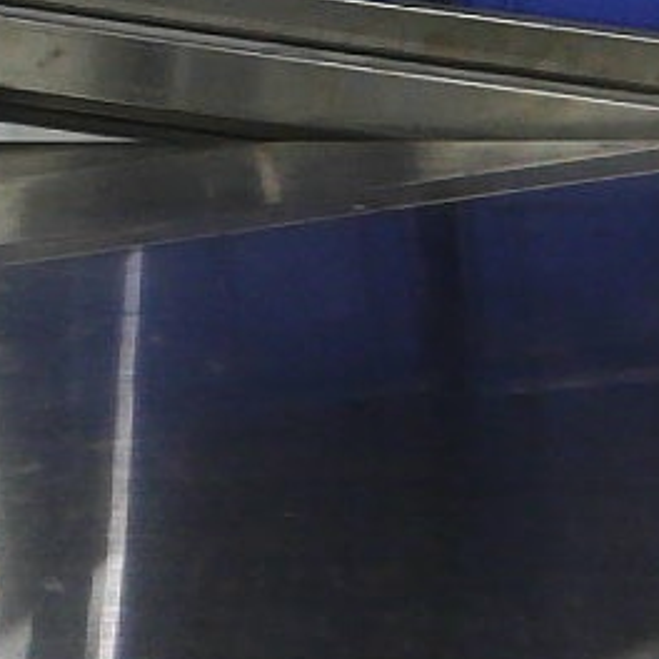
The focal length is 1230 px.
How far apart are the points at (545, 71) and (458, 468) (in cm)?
40.6
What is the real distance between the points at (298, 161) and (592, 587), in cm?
43.3
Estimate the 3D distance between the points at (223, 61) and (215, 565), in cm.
42.8
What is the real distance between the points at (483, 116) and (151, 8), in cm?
20.6
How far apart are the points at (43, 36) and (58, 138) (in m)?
0.09
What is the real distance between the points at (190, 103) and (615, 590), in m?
0.46
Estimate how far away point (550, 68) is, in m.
0.71
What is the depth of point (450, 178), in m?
0.70
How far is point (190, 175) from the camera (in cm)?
70.4
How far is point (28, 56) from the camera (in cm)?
68.5
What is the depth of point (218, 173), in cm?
70.2
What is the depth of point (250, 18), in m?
0.71
